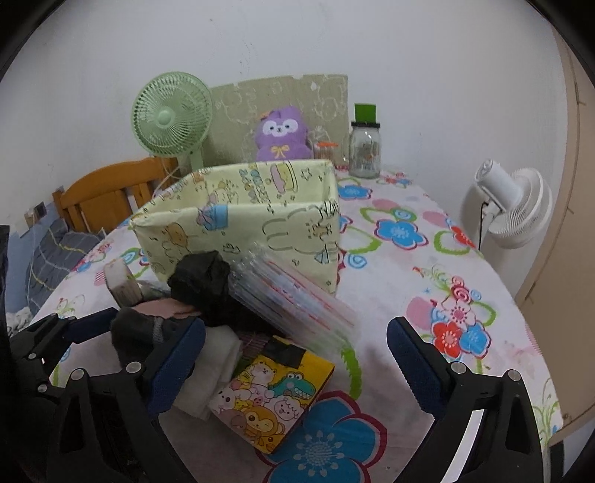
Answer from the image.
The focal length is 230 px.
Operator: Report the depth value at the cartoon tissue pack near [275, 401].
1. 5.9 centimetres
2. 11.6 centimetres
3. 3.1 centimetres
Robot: 2. 11.6 centimetres
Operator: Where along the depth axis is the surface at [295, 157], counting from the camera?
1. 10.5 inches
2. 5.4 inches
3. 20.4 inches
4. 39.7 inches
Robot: 3. 20.4 inches
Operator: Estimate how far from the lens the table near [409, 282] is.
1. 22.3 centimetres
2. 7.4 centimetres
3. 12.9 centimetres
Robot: 1. 22.3 centimetres
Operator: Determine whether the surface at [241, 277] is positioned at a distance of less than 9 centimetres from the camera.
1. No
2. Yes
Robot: 1. No
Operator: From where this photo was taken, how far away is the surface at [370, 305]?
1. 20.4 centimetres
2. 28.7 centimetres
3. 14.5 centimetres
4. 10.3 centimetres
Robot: 1. 20.4 centimetres
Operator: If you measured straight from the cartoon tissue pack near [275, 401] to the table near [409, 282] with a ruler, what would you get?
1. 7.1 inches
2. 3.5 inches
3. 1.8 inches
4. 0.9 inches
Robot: 1. 7.1 inches
